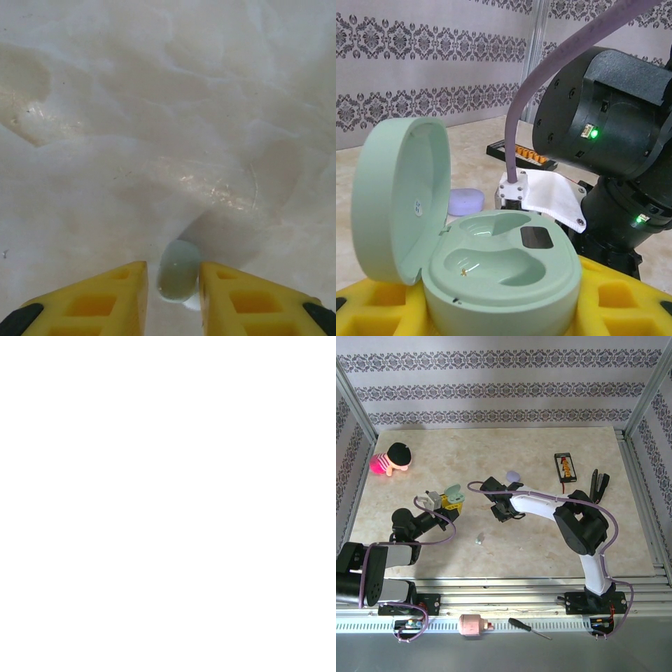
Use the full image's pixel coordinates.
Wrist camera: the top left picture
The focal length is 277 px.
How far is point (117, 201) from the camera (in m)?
0.10
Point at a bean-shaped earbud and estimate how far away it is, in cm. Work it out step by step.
Pixel: (178, 269)
Opposite edges: (174, 301), (184, 240)
Apparent span = sqrt((184 - 174)^2 + (301 - 240)^2) = 62 px
True span ≈ 2.2 cm
Distance = focal length * true span / apparent span = 277 * 2.2 / 62 = 9.8 cm
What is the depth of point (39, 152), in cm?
9.1
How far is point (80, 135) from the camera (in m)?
0.09
